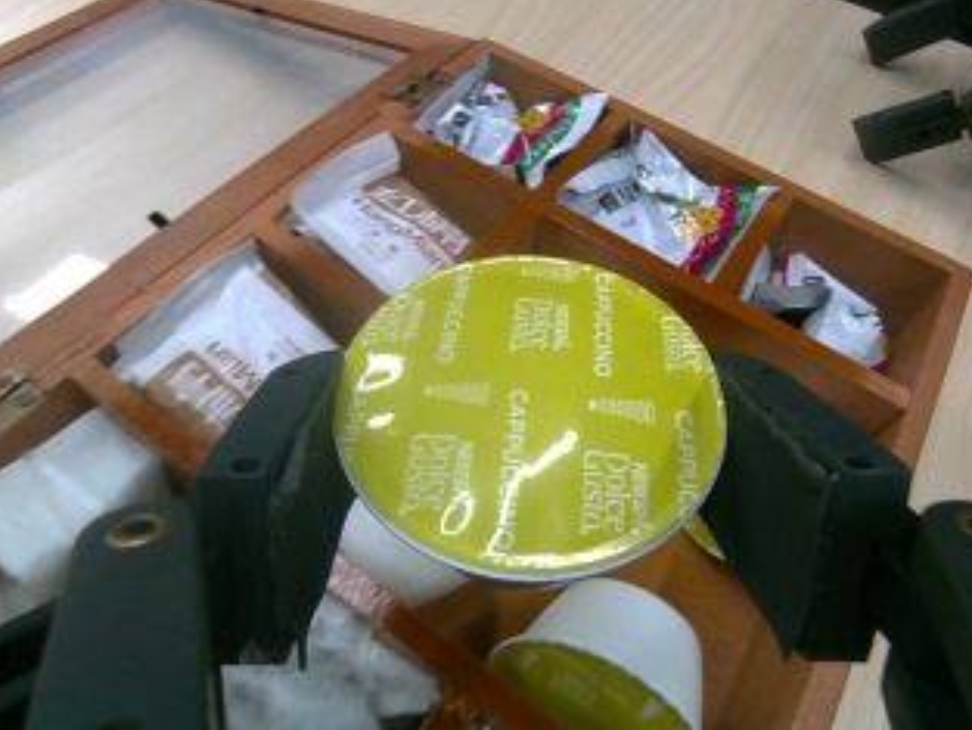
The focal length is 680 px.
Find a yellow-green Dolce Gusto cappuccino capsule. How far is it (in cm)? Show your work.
Pixel: (532, 420)
Opposite edges: (336, 420), (725, 420)
Size in the image = 725 − 336 = 389 px
Real size ≈ 5.2 cm
Depth = focal length × real size ÷ size in the image = 680 × 5.2 ÷ 389 = 9.1 cm
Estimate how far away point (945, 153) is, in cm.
33.2
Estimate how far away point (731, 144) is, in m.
0.328
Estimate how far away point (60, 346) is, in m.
0.176
